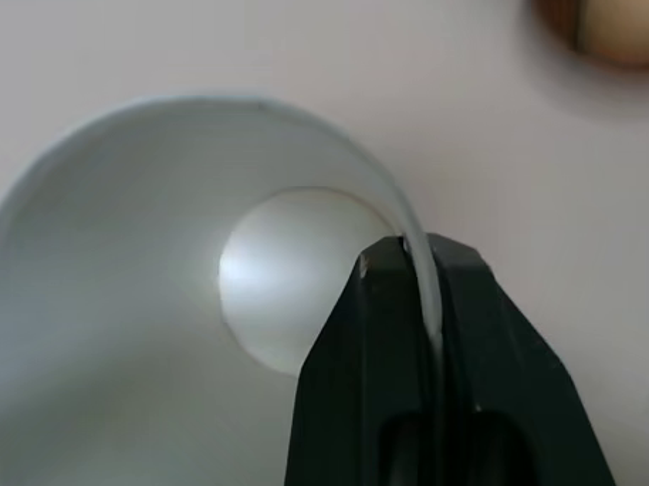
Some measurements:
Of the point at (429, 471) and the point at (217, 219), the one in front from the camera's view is the point at (429, 471).
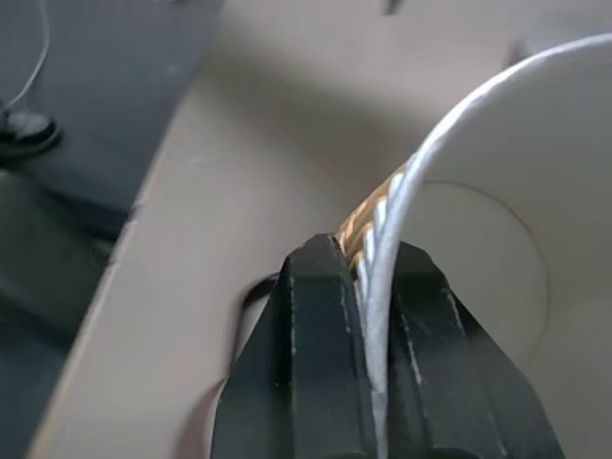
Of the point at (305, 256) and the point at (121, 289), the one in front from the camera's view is the point at (305, 256).
